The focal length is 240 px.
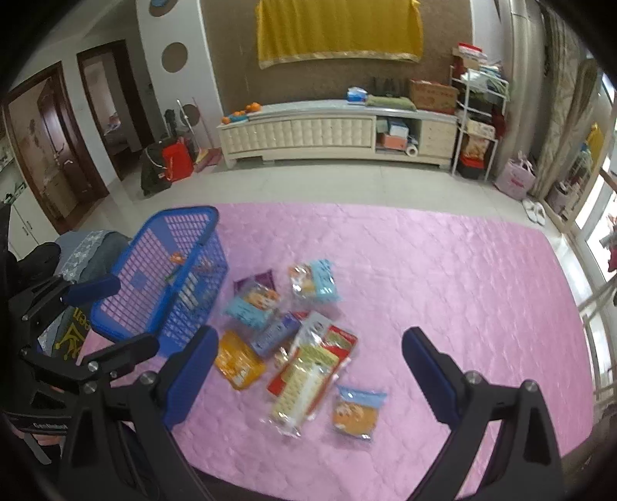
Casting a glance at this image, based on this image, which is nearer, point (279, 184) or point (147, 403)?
point (147, 403)

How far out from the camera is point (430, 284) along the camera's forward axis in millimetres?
366

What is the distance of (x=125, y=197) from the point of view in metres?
1.729

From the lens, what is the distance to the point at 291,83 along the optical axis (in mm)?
1379

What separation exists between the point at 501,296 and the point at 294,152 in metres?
1.499

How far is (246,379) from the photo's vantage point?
11.54 inches

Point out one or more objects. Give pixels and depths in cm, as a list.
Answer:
- long cracker pack (299, 385): 27.2 cm
- blue basket (154, 247): 38.7 cm
- small orange pack (357, 412): 23.5 cm

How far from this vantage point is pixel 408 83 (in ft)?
3.898

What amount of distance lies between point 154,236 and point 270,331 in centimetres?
29.2

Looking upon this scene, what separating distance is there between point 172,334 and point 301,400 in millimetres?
188

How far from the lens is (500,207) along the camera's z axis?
1116 millimetres

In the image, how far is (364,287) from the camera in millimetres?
378

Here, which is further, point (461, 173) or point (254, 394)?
point (461, 173)

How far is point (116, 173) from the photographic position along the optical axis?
195.3cm

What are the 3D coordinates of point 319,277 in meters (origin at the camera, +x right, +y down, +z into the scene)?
(0.014, 0.023, 0.361)

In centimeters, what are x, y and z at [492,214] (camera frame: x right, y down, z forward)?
(109.6, -28.6, 108.5)

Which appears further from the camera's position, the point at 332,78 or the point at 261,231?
the point at 332,78

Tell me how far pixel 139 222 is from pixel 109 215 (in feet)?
2.127
